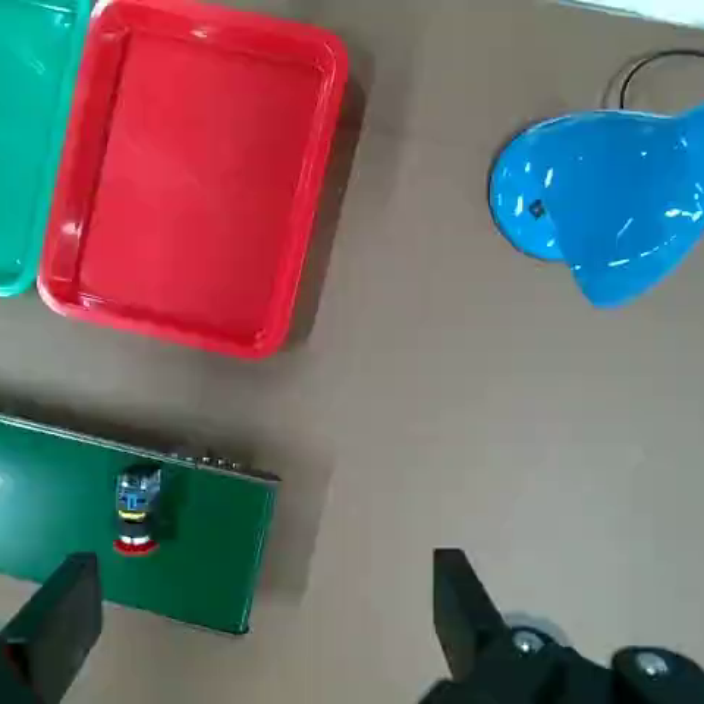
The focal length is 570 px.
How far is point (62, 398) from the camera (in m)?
0.615
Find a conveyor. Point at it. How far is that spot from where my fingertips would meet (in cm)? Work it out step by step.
Where the fingertips would meet: at (271, 553), depth: about 15.6 cm
Conveyor: at (53, 505), depth: about 55.3 cm
Ahead = object depth - fingertip depth = 55.3 - 15.6 = 39.7 cm
Right of the fingertips: about -23.5 cm
Down from the fingertips: about 9.3 cm
Distance = sqrt(ahead^2 + right^2 + down^2) = sqrt(39.7^2 + (-23.5)^2 + 9.3^2) = 47.1 cm
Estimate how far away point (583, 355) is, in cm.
58.2
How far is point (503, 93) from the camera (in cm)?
57.1
